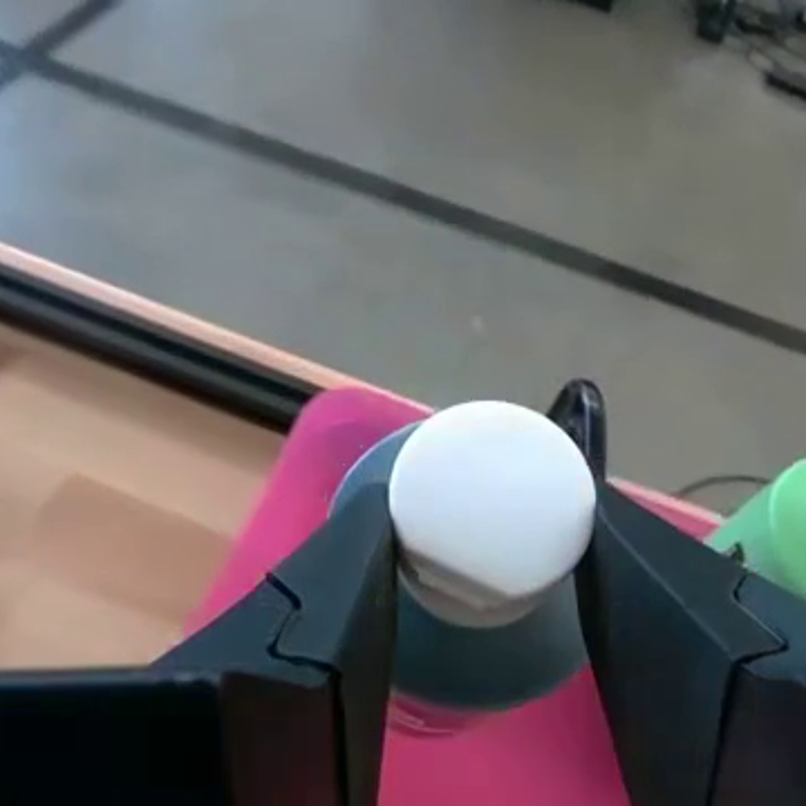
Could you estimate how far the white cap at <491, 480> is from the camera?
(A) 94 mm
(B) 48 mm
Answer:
A
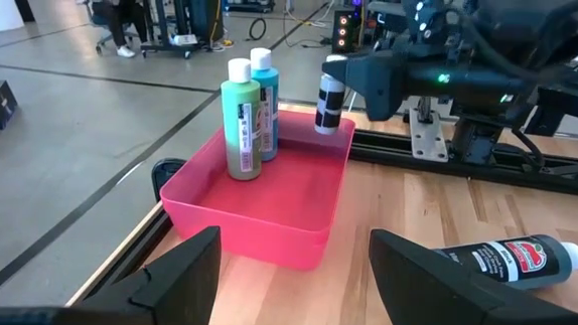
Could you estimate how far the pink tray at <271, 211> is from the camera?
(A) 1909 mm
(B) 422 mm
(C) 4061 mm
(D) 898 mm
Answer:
B
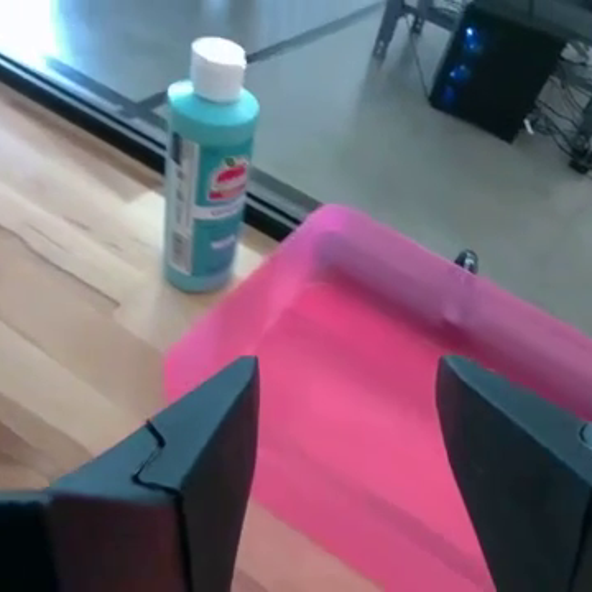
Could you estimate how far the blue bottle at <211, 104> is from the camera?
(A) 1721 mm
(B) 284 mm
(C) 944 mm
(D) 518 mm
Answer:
B
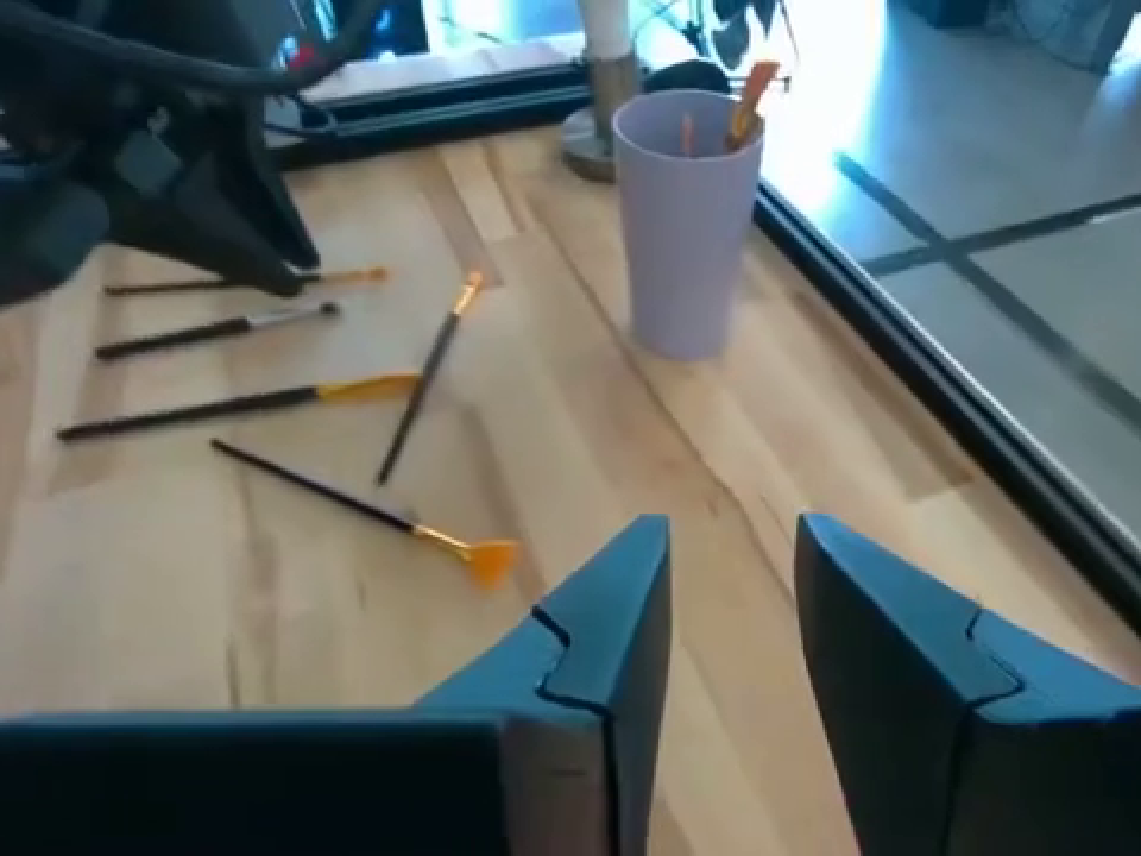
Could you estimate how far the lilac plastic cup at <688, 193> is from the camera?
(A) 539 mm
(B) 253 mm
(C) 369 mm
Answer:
C
